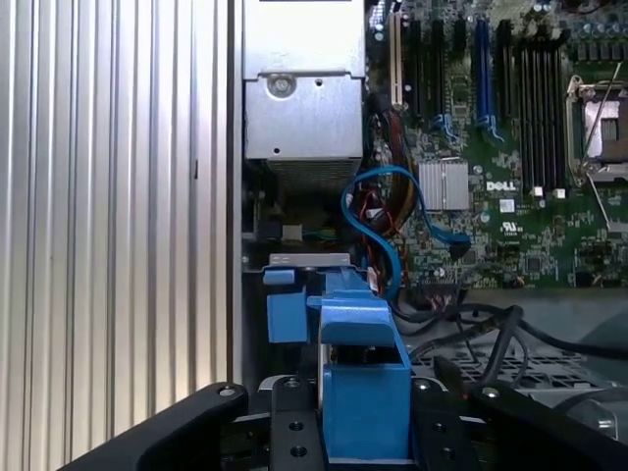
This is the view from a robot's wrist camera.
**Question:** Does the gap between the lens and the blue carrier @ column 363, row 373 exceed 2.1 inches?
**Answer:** Yep.

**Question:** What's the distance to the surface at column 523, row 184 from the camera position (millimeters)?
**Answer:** 348 millimeters.

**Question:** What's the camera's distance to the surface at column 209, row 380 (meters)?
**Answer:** 0.358 meters.

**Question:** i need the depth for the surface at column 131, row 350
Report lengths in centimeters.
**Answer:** 36.1 centimeters.

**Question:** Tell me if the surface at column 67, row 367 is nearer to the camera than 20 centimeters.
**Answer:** Nope.

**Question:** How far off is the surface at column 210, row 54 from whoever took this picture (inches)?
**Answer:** 14.9 inches.

